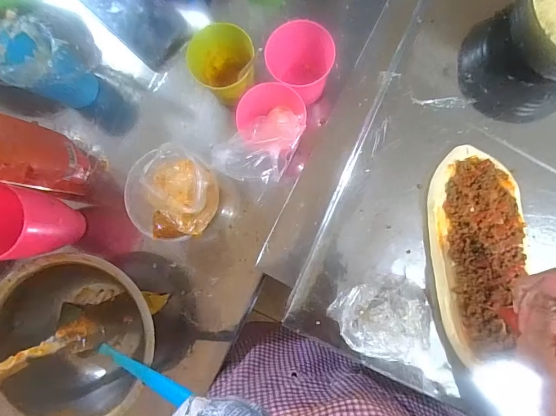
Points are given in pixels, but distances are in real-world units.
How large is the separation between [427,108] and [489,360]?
10.27 inches

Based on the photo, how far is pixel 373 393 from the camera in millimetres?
388

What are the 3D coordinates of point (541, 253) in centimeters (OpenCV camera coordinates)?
(27.3, 4.7, 38.0)

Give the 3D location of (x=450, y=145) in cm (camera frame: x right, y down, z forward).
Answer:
(18.4, -6.7, 39.1)

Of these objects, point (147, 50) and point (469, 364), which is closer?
point (469, 364)

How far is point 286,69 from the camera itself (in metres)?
0.48

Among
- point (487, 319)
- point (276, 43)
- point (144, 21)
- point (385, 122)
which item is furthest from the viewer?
point (144, 21)

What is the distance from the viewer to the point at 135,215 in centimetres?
44.1

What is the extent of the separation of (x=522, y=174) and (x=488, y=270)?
0.12 metres

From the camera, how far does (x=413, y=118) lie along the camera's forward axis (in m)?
0.40

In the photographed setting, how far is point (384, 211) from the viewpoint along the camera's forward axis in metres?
0.39

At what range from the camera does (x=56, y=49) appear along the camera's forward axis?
0.41 meters

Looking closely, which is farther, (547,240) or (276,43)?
(276,43)

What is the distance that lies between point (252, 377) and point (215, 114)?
340mm

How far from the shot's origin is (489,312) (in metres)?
0.35

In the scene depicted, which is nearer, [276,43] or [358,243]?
[358,243]

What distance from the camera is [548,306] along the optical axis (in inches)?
10.53

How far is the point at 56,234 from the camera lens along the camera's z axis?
425mm

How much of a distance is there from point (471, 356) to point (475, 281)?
0.07 metres

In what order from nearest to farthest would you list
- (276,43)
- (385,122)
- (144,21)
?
1. (385,122)
2. (276,43)
3. (144,21)

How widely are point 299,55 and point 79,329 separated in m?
0.43

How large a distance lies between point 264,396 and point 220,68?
0.41 m

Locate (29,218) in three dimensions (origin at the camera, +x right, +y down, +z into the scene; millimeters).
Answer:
(-255, 11, 376)
